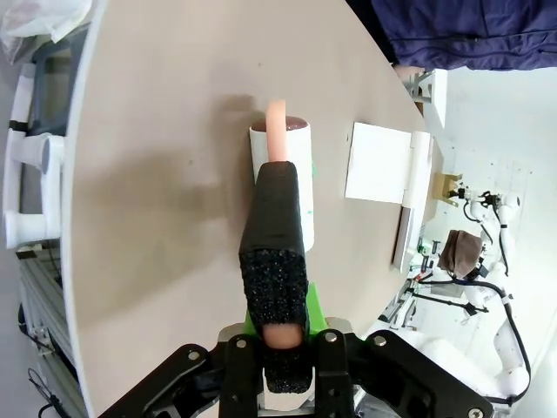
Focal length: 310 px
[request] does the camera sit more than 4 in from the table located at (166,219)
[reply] yes
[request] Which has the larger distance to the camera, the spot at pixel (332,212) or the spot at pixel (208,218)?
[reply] the spot at pixel (332,212)
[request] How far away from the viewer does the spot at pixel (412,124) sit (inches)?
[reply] 29.1 in
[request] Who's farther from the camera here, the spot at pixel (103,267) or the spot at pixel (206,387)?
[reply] the spot at pixel (103,267)
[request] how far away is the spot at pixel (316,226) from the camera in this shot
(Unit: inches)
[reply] 14.2 in
